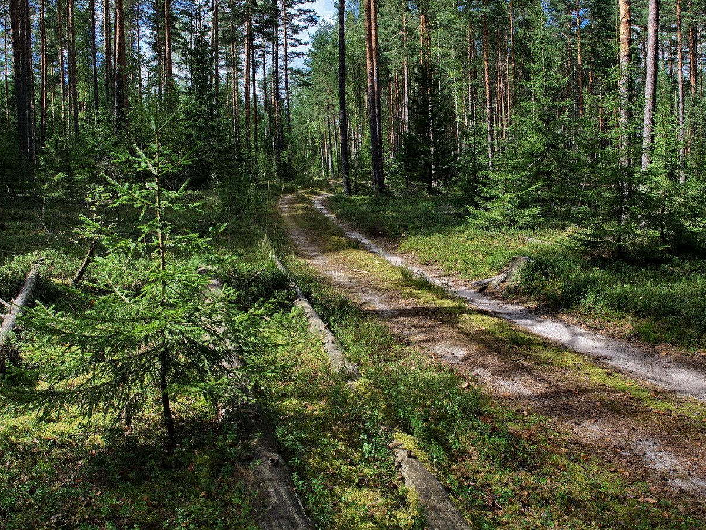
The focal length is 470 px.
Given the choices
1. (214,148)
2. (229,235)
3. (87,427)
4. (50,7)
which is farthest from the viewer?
(50,7)

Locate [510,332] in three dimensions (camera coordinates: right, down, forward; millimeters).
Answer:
(2859, 1218, 8155)

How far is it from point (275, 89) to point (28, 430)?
126 feet

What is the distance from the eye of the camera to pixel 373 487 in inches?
160

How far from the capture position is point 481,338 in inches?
310

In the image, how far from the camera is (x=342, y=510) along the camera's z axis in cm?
373

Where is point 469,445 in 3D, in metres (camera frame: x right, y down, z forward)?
(1.21, 1.85, 4.68)

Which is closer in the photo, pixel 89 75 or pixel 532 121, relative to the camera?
pixel 532 121

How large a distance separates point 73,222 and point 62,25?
25.1 metres

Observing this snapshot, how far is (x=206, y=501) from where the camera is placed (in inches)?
145

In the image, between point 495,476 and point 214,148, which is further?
point 214,148

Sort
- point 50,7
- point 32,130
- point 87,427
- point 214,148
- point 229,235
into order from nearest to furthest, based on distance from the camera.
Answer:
point 87,427
point 229,235
point 214,148
point 32,130
point 50,7

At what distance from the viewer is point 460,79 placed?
37788 mm

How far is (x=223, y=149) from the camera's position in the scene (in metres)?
24.5

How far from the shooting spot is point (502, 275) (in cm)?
1128

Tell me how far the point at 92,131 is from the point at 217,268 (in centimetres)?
1600

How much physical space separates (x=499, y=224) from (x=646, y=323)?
8622 mm

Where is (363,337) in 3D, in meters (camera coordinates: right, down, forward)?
(0.21, 1.16, 7.56)

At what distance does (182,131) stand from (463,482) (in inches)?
517

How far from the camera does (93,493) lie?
3.78 meters

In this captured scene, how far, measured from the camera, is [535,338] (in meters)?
7.89

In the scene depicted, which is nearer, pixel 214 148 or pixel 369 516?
pixel 369 516

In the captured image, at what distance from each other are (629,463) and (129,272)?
502cm
